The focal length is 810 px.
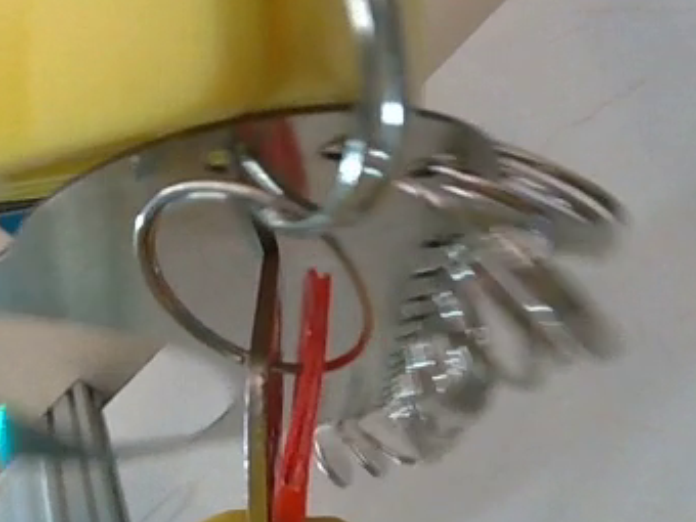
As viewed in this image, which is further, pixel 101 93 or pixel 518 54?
pixel 518 54

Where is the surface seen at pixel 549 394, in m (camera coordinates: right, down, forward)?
(0.109, 0.072, 0.446)

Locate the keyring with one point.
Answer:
(381, 50)

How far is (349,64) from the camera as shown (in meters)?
0.049

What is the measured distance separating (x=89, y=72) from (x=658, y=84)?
54.8 cm

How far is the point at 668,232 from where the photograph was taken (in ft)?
1.521

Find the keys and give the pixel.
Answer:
(299, 418)

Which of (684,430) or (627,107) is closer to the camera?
(684,430)

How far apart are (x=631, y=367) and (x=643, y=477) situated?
0.203 ft

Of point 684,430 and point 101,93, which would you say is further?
point 684,430

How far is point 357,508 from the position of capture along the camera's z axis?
0.478 m

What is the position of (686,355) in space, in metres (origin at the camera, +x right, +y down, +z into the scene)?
(0.167, 0.047, 0.412)

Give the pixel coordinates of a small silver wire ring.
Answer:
[166,263]

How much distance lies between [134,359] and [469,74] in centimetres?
41.9

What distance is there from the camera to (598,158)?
0.531m

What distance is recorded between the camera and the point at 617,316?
451mm

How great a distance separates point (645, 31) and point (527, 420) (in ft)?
0.989

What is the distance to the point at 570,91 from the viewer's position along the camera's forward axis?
59.0 cm

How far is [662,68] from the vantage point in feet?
1.796

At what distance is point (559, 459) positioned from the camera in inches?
16.47
